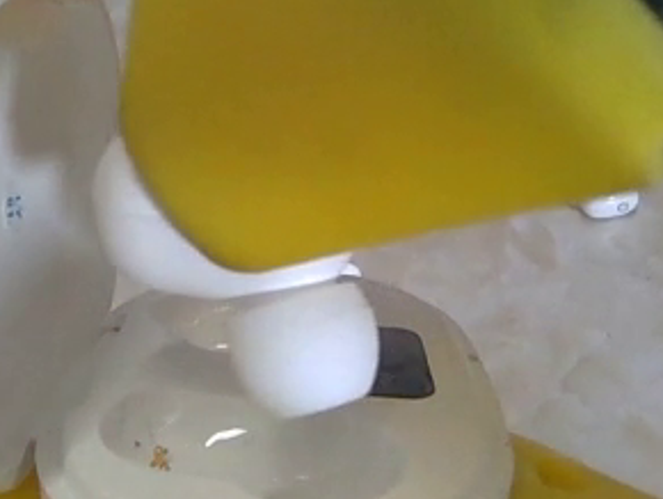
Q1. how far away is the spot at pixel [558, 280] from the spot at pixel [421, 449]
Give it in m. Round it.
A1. 0.27 metres.

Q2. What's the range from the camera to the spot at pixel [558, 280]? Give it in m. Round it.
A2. 0.33 metres.

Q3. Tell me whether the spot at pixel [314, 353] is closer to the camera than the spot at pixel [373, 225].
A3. No.

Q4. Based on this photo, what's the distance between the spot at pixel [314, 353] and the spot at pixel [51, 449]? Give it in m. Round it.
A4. 0.02 metres.

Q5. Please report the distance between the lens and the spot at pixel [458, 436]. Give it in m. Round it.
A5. 0.07 metres.

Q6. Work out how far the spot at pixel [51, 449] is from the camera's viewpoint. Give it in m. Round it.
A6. 0.07 metres.

